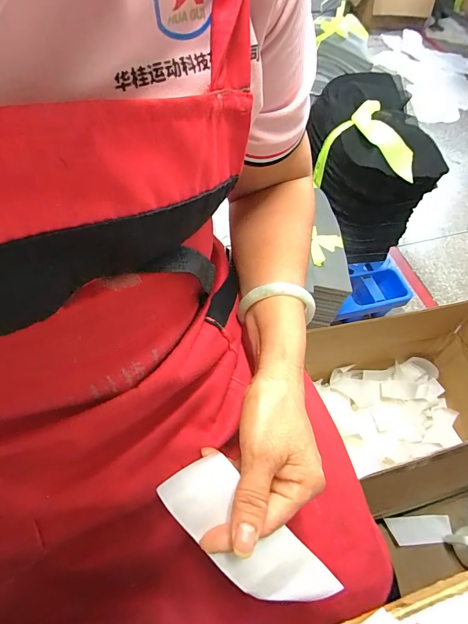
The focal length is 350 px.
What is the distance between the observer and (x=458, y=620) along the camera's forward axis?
231 mm

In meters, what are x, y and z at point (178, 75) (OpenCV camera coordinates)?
(-0.027, -0.114, 0.170)

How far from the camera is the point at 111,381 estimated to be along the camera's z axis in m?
0.228

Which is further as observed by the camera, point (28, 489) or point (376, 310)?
point (376, 310)

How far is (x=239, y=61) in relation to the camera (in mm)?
186

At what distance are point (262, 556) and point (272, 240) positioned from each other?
25.1 cm

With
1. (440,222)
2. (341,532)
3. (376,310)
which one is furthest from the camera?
(440,222)

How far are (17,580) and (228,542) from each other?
0.545ft

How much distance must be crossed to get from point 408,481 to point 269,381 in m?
0.846

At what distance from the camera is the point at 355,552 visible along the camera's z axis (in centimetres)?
33.0

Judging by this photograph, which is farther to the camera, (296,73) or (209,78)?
(296,73)

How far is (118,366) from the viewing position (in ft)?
0.760

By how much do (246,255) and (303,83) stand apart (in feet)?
0.472

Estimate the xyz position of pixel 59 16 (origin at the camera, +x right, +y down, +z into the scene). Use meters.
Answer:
(-0.065, -0.111, 0.132)

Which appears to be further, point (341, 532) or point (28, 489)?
point (341, 532)

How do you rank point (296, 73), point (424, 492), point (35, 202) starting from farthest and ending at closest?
point (424, 492) → point (296, 73) → point (35, 202)

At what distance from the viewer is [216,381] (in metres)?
0.299

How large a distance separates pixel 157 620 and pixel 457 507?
0.768 metres

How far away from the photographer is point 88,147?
15.1cm

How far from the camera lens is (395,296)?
115.8 cm

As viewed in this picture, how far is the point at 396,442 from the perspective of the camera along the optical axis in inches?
37.49

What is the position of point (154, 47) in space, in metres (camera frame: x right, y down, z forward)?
(-0.036, -0.119, 0.158)

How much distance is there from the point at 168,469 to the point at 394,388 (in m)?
0.908
